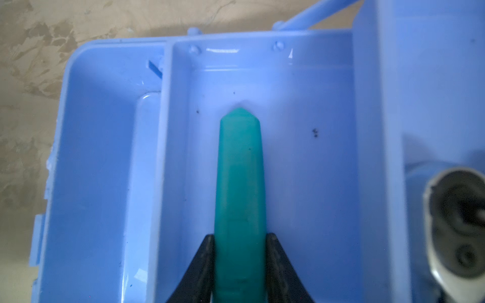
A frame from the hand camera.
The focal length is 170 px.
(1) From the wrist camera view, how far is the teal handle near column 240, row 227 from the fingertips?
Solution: Approximately 1.6 cm.
